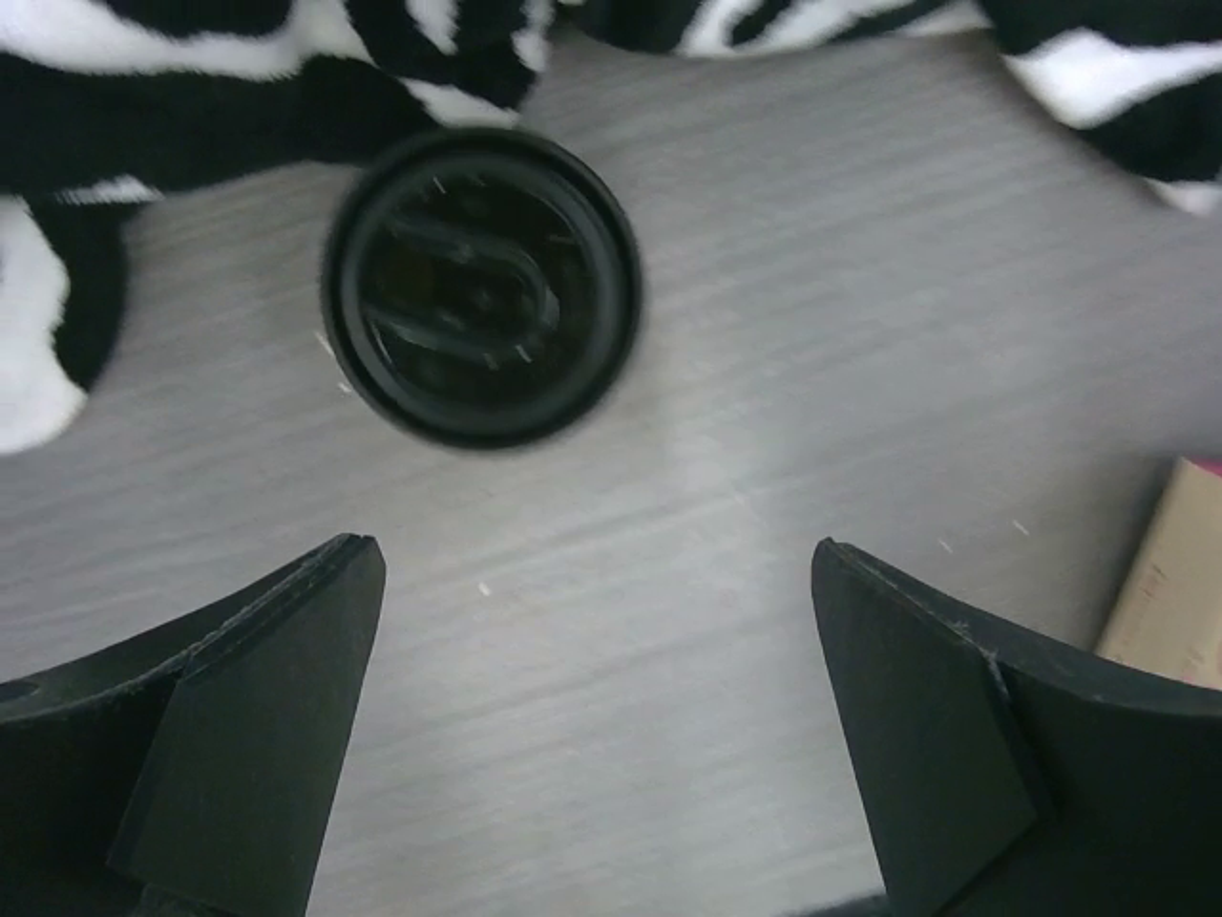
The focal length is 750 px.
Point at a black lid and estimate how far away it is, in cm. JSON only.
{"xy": [482, 276], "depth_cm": 19.1}
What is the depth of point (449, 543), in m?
0.32
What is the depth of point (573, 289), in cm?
19.4
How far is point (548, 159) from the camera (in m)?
0.19
